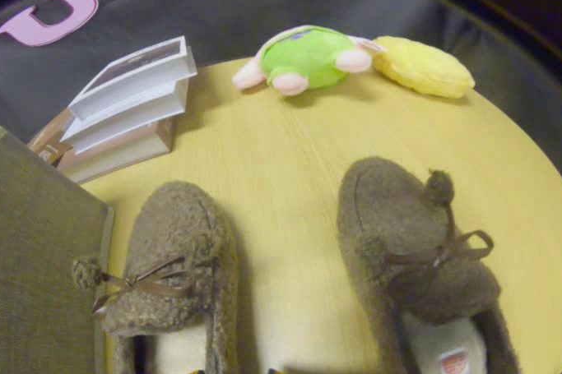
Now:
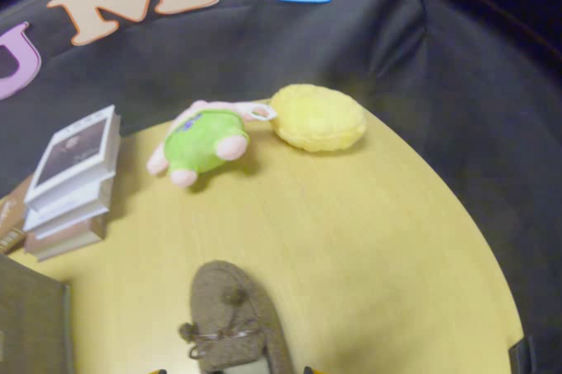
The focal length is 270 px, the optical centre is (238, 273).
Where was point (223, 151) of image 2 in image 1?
[344, 62]
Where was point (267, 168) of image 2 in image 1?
[380, 98]
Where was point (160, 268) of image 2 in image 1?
[262, 183]
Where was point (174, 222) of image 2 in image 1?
[277, 134]
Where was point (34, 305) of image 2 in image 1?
[54, 222]
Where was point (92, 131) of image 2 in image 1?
[162, 49]
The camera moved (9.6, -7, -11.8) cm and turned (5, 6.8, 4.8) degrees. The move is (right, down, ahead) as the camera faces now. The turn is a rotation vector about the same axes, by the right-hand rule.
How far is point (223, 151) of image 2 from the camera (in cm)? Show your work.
In image 1: (344, 62)
Lens distortion: too large to triangulate
Depth by eye ~ 34.4 cm
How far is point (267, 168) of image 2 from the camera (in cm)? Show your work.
In image 1: (380, 98)
Lens distortion: too large to triangulate
Depth by eye ~ 42.4 cm
